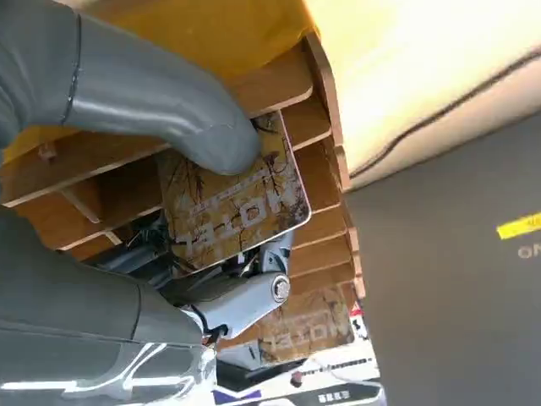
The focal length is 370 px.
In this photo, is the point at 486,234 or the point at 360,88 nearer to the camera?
the point at 360,88

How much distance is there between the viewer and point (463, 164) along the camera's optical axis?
400 mm

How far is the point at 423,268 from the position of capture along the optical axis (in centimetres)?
37.6

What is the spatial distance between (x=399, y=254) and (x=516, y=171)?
138 mm

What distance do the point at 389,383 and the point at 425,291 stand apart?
3.74 inches

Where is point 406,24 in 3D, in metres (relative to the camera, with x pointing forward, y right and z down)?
(0.218, 0.080, -0.105)

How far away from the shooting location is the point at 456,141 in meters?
0.399

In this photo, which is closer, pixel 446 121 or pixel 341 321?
pixel 341 321

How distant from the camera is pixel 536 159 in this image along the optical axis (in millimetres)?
361

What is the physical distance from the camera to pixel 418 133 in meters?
0.358

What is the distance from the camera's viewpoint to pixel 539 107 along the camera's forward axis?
374 mm

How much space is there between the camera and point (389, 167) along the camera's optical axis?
1.385ft

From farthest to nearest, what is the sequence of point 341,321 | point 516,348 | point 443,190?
1. point 443,190
2. point 516,348
3. point 341,321

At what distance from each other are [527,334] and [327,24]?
0.293 metres

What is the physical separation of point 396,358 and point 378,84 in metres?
0.255

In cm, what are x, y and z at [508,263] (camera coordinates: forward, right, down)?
(33.6, 21.4, 5.5)

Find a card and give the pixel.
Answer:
(234,207)

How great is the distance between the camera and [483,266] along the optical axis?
1.137 ft
